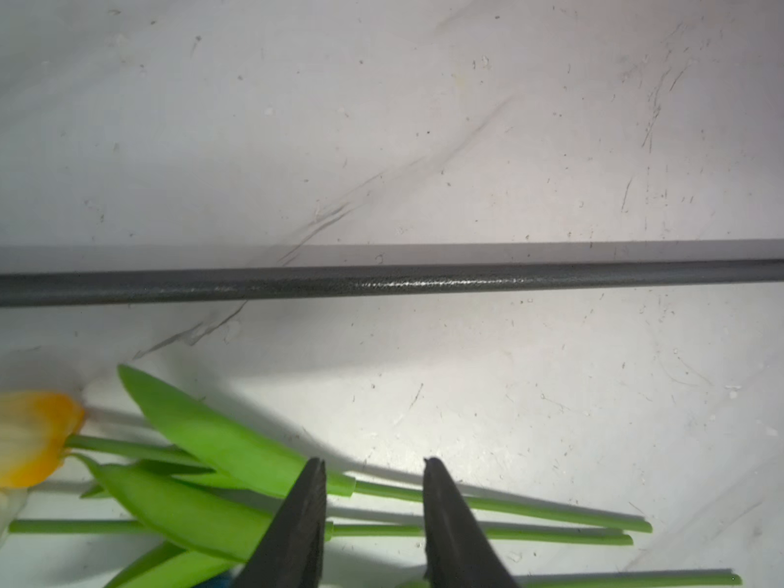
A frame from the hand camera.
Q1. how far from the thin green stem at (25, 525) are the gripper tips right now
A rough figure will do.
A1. roughly 17cm

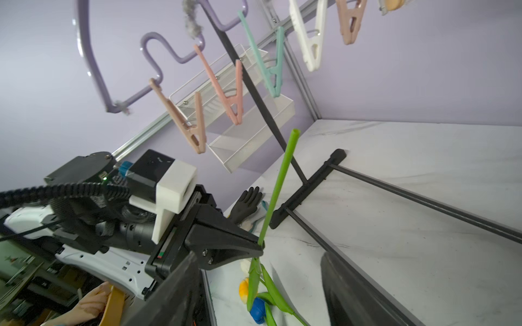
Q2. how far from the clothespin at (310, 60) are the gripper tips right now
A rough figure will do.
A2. roughly 18cm

